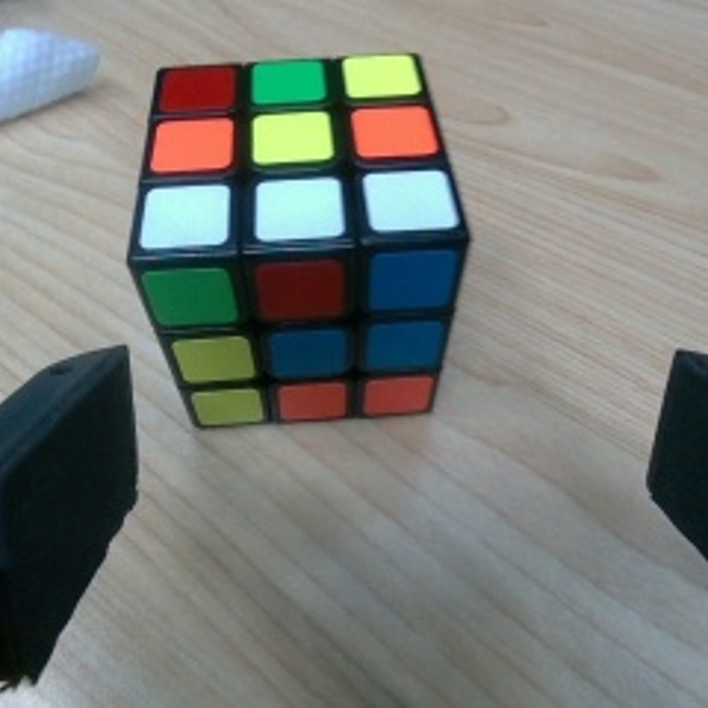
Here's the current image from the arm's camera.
How about the scrambled multicoloured puzzle cube, does it exceed 8 cm across? Answer: no
Give me the longest visible dimension of the scrambled multicoloured puzzle cube. Answer: 7.2 cm
How far does the scrambled multicoloured puzzle cube lie from the point of view of this shot? Answer: 10.2 cm
